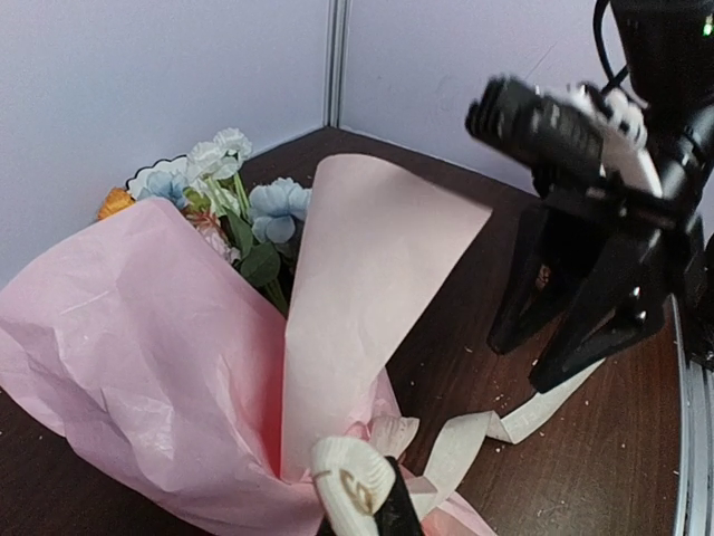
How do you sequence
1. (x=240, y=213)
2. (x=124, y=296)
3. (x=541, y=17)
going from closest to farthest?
(x=124, y=296)
(x=240, y=213)
(x=541, y=17)

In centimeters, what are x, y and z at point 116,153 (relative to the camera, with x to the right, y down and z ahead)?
(-34.1, -17.2, 41.4)

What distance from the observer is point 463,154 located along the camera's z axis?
27.43 inches

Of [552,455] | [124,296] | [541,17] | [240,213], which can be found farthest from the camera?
[541,17]

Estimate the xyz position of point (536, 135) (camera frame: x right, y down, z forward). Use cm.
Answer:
(5.8, -4.9, 11.3)

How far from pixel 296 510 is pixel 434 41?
730 mm

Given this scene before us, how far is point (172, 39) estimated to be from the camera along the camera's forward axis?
40.6 cm

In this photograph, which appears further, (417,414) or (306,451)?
(417,414)

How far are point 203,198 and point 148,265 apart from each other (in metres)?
0.184

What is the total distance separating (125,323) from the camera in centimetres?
15.1

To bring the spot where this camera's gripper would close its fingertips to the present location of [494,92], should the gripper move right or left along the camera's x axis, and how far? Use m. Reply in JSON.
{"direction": "right", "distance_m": 0.047}

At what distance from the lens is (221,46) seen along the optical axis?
0.481m

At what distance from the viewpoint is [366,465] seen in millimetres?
81

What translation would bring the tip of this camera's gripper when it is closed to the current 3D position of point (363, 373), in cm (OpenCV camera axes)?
(-0.2, -1.8, 4.5)

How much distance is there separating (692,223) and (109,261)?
281 millimetres

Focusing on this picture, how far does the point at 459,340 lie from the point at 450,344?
1.1cm

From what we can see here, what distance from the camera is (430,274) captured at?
0.149m

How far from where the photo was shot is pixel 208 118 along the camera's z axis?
0.528 meters

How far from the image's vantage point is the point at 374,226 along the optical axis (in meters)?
0.162

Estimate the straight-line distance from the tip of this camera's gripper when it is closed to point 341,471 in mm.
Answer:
19

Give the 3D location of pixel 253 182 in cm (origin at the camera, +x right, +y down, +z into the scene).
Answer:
(-17.2, -14.8, 54.2)

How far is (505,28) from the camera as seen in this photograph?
0.519m

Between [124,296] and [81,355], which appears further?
[124,296]

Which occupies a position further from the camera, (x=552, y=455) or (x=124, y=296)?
(x=552, y=455)

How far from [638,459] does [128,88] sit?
711 mm

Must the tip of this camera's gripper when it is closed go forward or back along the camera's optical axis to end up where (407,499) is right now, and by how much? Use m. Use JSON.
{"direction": "back", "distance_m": 0.024}

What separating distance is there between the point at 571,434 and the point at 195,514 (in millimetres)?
287
